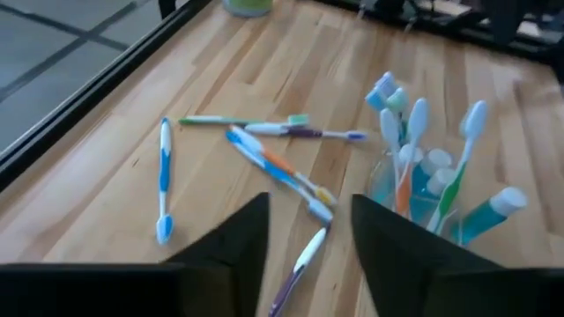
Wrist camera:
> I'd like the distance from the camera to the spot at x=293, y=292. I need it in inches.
11.6
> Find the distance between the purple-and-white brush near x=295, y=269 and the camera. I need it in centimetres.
30.6
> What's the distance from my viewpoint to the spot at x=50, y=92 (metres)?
1.500
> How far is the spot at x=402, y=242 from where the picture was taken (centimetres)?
6.8
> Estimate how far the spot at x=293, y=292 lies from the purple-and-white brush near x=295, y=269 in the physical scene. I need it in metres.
0.023
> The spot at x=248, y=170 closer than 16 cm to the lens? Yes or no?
No
